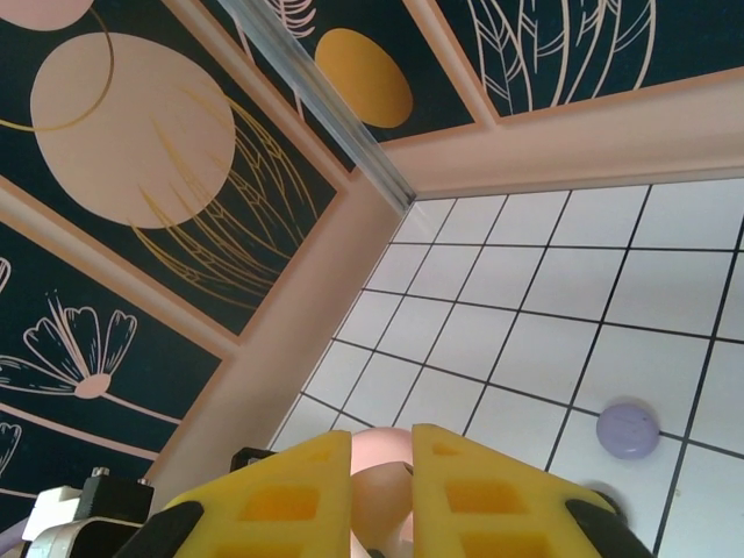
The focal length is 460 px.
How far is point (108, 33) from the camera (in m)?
0.582
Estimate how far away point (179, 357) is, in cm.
67.3
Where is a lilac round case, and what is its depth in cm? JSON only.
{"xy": [628, 429], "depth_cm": 39.5}
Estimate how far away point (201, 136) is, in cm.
66.8
